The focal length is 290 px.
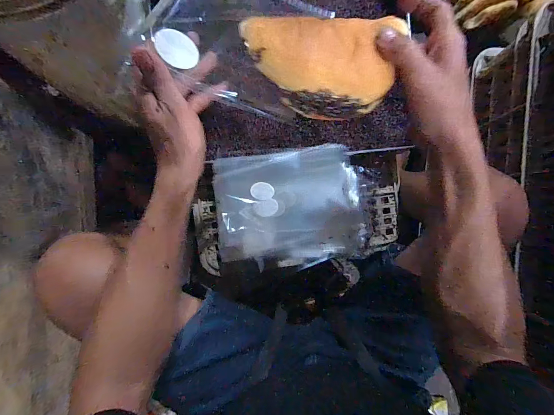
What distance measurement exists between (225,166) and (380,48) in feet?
0.995

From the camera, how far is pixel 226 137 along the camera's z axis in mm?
475

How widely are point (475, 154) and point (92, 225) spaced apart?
0.682 m

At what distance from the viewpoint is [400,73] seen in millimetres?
243

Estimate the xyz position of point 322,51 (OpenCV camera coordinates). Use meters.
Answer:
(0.039, -0.129, 0.241)

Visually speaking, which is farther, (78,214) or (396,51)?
(78,214)

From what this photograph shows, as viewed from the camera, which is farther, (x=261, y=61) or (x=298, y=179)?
(x=298, y=179)

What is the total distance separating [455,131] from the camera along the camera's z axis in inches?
9.34

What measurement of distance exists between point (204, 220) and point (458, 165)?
428mm

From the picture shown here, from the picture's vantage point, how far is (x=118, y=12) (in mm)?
459

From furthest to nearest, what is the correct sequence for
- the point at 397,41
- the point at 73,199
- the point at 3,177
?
the point at 73,199 → the point at 3,177 → the point at 397,41

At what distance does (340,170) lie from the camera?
488 millimetres

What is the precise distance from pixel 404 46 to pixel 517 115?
11.83 inches

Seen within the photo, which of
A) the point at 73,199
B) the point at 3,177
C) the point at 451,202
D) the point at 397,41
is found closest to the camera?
the point at 397,41

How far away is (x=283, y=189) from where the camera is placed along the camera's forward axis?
1.632ft

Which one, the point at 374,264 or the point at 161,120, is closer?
the point at 161,120

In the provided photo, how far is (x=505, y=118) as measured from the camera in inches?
16.55

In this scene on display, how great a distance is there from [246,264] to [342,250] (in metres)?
0.169

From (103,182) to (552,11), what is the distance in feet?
2.733

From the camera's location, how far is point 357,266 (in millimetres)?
504

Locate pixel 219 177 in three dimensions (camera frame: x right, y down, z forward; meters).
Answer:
(-0.093, -0.050, 0.486)

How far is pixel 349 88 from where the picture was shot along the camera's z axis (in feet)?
0.789

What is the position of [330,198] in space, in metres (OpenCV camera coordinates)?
(0.092, -0.015, 0.486)
